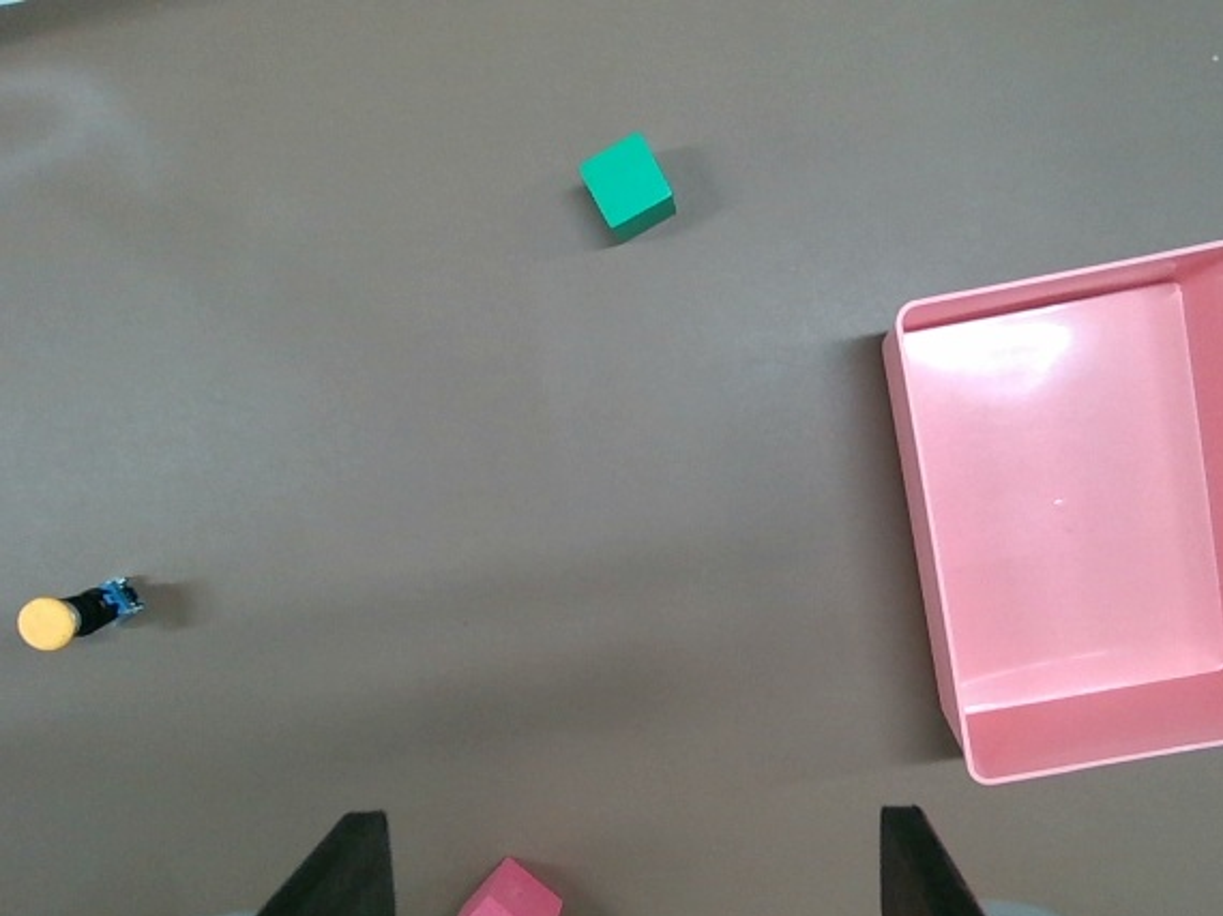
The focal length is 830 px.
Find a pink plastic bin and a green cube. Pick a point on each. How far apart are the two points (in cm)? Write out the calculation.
Pink plastic bin: at (1103, 430), depth ~ 61.7 cm
Green cube: at (627, 183), depth ~ 56.0 cm
Offset across the image ~ 38.6 cm
Depth offset = 61.7 - 56.0 = 5.7 cm
Distance = sqrt(offset across the image**2 + depth offset**2) = sqrt(38.6**2 + 5.7**2) = 39.0 cm
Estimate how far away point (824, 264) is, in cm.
61.2
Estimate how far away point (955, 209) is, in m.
0.604
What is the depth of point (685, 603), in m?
0.645
